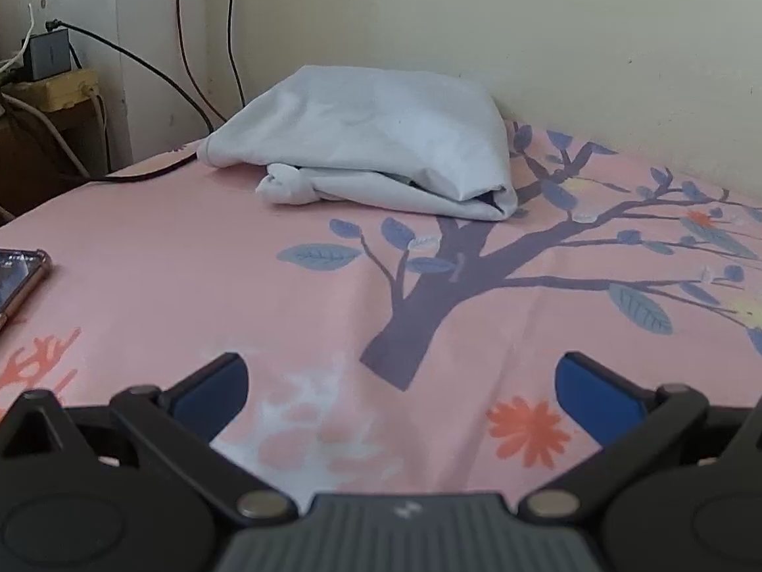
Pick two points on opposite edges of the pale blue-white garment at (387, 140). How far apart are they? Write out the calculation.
Physical span ≈ 21.4 cm
Edges: (218, 128), (509, 150)
Apparent span = √((509 - 218)² + (150 - 128)²) = 292 px
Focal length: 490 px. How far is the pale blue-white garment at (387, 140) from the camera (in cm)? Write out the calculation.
Depth = focal length · physical span / apparent span = 490 · 21.4 / 292 = 35.9 cm
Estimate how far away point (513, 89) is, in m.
0.461
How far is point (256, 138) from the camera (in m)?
0.335
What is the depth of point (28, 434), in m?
0.068
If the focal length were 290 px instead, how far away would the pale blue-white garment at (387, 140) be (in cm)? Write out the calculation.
Depth = focal length · physical span / apparent span = 290 · 21.4 / 292 = 21.3 cm
